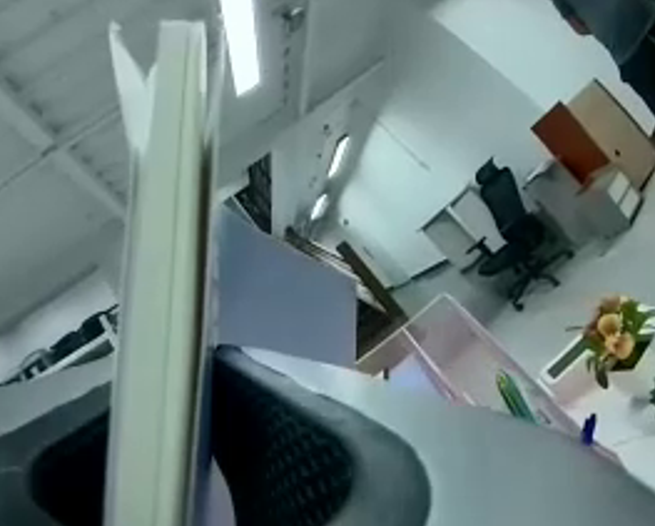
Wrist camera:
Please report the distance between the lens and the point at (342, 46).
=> Roughly 3.565 metres.
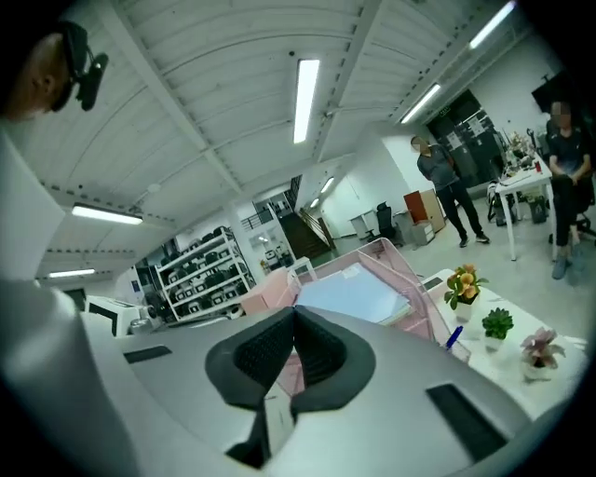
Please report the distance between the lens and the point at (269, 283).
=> Roughly 0.340 metres.
